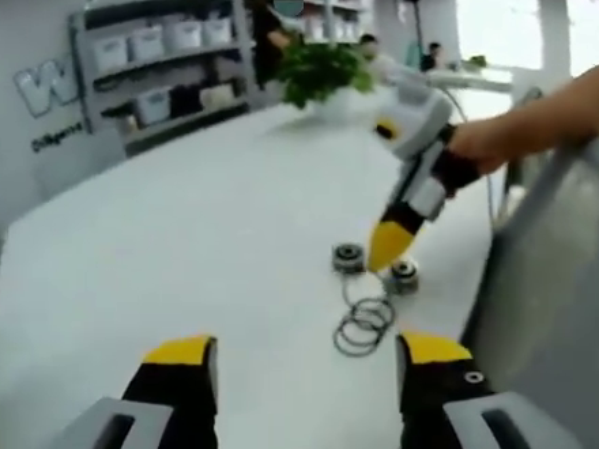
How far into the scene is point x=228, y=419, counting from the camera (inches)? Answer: 7.9
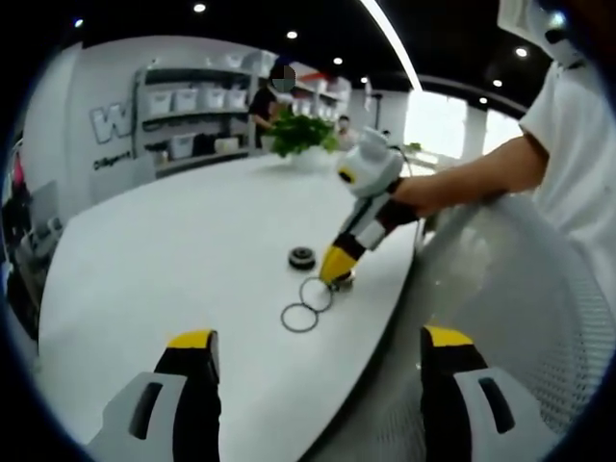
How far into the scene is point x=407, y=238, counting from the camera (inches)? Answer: 16.7
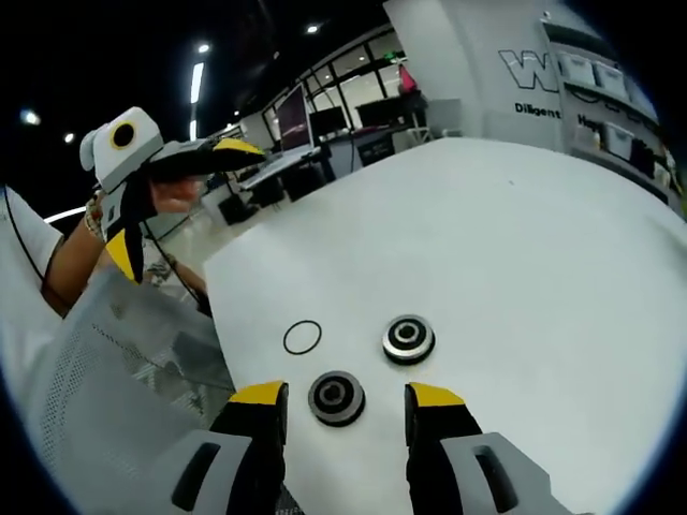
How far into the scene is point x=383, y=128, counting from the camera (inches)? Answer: 79.3
